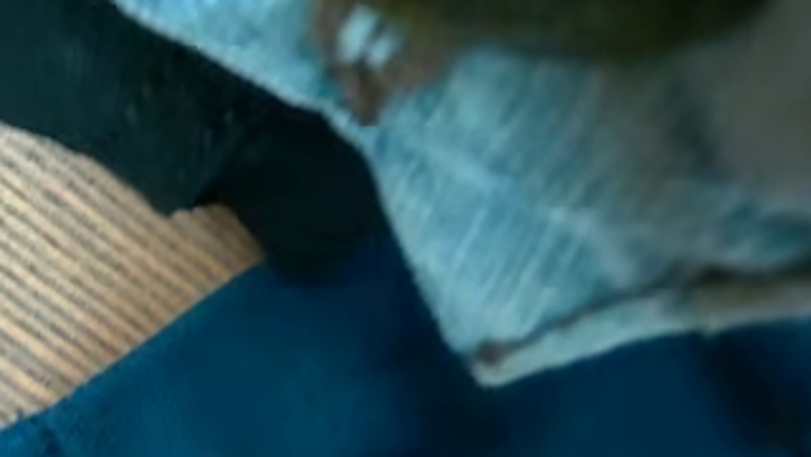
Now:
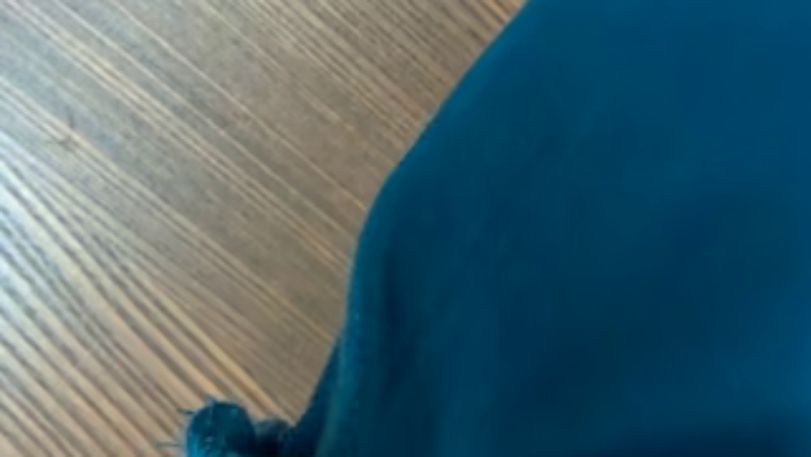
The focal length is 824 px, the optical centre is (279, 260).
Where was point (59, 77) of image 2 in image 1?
out of view
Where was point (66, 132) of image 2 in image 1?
out of view
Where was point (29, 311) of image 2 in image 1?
out of view
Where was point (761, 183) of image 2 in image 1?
out of view
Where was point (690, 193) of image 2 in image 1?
out of view
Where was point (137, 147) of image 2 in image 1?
out of view
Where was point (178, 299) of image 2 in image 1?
out of view
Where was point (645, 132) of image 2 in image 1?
out of view
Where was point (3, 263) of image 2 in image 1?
out of view
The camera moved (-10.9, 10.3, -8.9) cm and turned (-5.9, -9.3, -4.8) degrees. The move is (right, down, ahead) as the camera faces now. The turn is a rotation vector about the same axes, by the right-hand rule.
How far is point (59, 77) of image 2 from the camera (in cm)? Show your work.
Match in image 1: out of view, so can't triangulate
Depth: about 23.6 cm
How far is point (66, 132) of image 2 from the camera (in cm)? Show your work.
Match in image 1: out of view, so can't triangulate
Depth: about 24.0 cm
